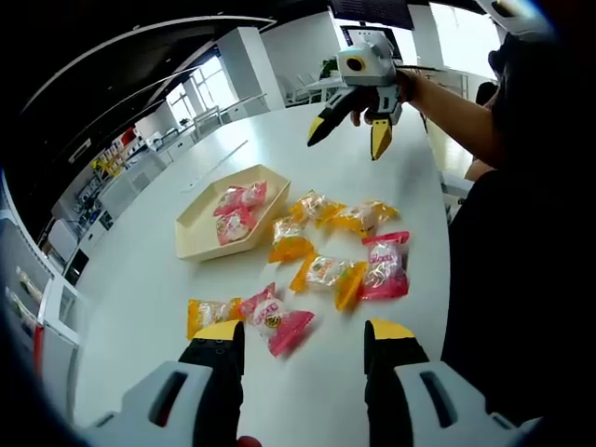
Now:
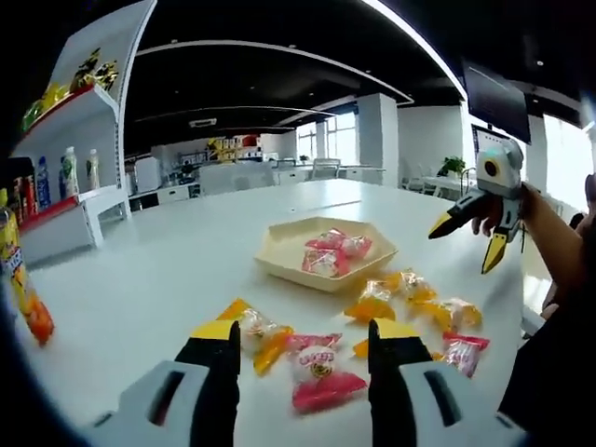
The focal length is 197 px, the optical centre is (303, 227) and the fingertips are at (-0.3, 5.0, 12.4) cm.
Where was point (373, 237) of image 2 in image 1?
[267, 177]
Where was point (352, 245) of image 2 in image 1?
[248, 196]
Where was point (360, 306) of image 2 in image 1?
[278, 250]
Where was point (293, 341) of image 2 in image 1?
[244, 308]
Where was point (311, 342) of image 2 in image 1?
[257, 302]
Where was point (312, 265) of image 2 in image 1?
[225, 235]
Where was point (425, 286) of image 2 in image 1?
[328, 203]
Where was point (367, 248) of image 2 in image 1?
[263, 191]
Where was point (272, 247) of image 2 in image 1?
[187, 234]
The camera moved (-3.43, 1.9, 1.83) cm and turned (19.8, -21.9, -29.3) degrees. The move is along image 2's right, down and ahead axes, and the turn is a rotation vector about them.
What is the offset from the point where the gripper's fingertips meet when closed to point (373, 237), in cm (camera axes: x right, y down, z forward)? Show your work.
Match in image 1: (267, 177)
Lens distortion: too large to triangulate
Depth by eye ≈ 31.1 cm
Right of the camera ≈ 11.6 cm
Down from the camera ≈ 1.8 cm
Offset = (right, down, depth) - fingertips = (11.6, 1.8, 31.1) - (-0.3, 5.0, 12.4) = (11.9, -3.2, 18.7) cm
Between the fingers? no
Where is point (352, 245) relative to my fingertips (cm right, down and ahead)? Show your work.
Match in image 1: (248, 196)
Lens distortion: too large to triangulate
Depth by eye ≈ 25.9 cm
Right of the camera = (x - centre x) × depth / focal length = (352 - 303) × 25.9 / 197 = 6.4 cm
Down from the camera = (y - centre y) × depth / focal length = (245 - 227) × 25.9 / 197 = 2.4 cm
Offset = (right, down, depth) - fingertips = (6.4, 2.4, 25.9) - (-0.3, 5.0, 12.4) = (6.7, -2.6, 13.5) cm
Between the fingers? no
